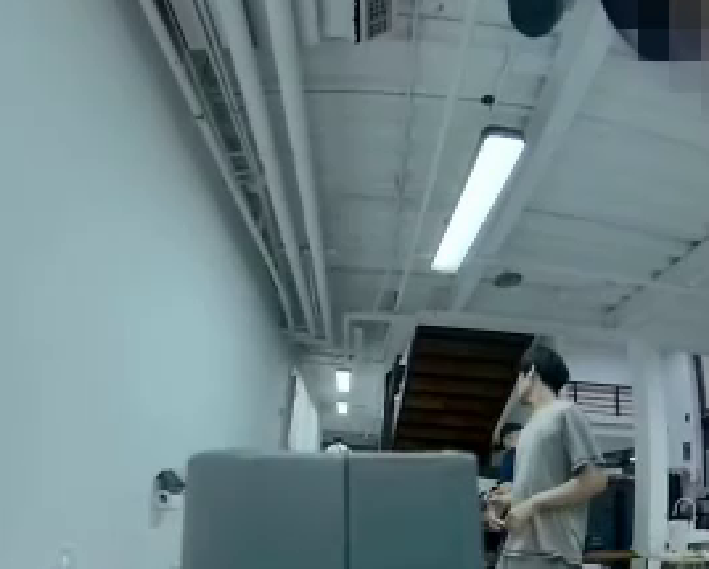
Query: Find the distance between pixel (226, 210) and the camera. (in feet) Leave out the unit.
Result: 7.7
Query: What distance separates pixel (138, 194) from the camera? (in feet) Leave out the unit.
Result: 4.5
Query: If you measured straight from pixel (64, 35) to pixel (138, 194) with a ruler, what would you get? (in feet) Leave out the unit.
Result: 2.0
